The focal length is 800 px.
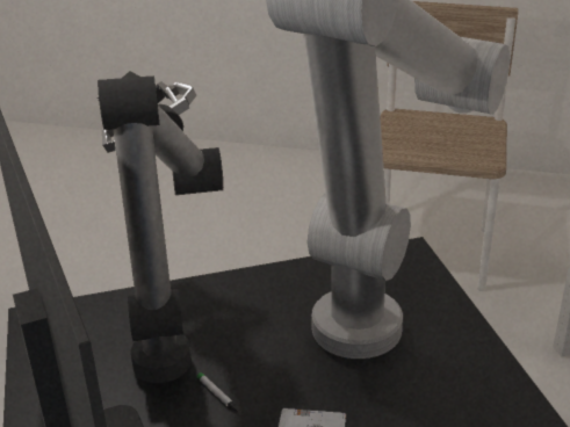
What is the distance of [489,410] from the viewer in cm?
106.0

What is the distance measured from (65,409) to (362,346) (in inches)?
17.21

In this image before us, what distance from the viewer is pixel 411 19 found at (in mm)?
937

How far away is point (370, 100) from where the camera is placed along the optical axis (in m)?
0.93

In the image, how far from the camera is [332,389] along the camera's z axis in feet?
3.62

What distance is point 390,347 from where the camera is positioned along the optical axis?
3.814ft

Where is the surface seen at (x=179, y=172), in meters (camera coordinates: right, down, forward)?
(-0.144, -0.056, 1.099)

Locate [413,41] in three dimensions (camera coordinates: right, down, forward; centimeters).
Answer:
(15.7, -21.0, 95.8)

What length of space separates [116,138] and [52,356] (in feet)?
0.97

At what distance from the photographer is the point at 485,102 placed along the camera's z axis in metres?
1.13

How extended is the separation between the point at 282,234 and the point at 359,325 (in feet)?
5.99

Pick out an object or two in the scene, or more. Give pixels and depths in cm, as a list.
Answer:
- pen (216,391): 109.6 cm
- card (311,426): 104.6 cm

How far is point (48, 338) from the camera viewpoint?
82.1cm

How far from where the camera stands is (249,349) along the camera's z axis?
118.1 centimetres
